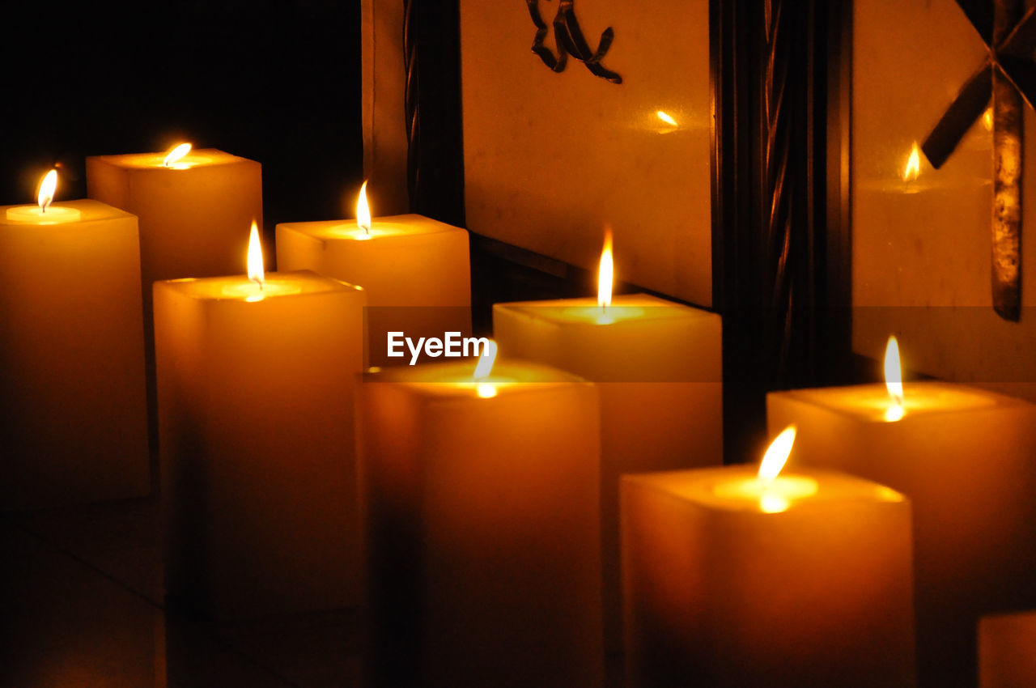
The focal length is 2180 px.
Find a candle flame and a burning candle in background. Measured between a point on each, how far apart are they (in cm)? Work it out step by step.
Candle flame: at (893, 380), depth ≈ 70.9 cm
Burning candle in background: at (630, 384), depth ≈ 76.2 cm
Gap across the image ≈ 8.3 cm
Depth gap = 76.2 - 70.9 = 5.3 cm
Total distance = √(gap across the image² + depth gap²) = √(8.3² + 5.3²) = 9.8 cm
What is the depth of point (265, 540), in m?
0.796
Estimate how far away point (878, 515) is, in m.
0.636
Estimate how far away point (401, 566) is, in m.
0.695
